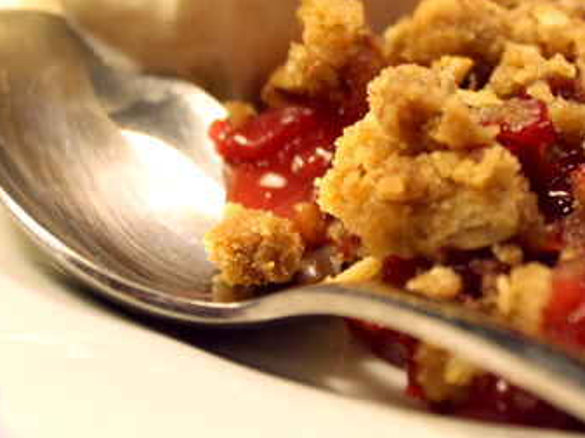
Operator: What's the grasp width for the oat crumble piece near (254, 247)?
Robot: ~1.1 centimetres
